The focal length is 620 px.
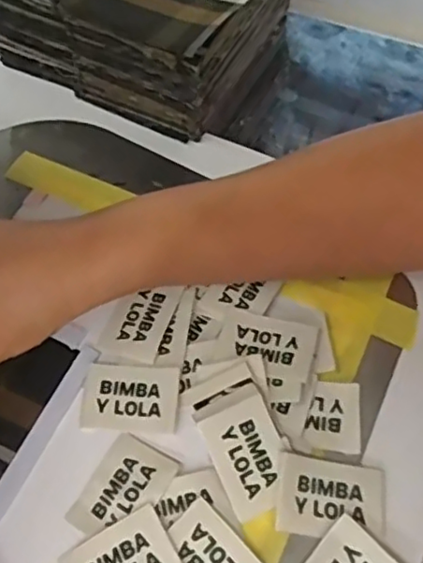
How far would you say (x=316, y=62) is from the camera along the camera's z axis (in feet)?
1.501

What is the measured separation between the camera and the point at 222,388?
31.4cm

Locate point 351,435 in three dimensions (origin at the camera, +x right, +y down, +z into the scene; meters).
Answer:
(0.068, 0.075, 0.308)

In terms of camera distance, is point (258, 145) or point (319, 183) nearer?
point (319, 183)

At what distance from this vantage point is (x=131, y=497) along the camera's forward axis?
11.57 inches

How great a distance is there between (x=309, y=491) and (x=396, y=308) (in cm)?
11.3

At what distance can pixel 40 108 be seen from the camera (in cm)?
43.4

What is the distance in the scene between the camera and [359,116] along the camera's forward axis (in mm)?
439

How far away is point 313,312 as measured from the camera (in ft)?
1.123

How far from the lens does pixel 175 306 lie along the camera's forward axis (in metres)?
0.340

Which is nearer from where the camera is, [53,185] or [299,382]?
[299,382]

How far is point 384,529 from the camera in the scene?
0.947 feet

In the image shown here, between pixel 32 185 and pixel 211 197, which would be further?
pixel 32 185

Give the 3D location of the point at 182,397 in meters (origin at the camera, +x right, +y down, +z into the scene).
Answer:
(-0.015, 0.059, 0.318)

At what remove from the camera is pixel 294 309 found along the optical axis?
1.129 ft

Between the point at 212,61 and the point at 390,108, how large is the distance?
0.144 meters

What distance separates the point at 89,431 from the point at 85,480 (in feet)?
0.077

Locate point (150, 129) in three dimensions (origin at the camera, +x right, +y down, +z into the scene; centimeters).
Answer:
(-4.1, -10.3, 41.6)

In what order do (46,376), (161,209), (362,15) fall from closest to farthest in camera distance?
1. (161,209)
2. (46,376)
3. (362,15)

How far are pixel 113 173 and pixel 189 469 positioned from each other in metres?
0.197

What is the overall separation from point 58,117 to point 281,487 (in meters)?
0.287

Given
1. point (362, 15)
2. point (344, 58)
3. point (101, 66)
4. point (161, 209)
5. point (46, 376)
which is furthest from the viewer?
point (362, 15)

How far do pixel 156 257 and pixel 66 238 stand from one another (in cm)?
4.1
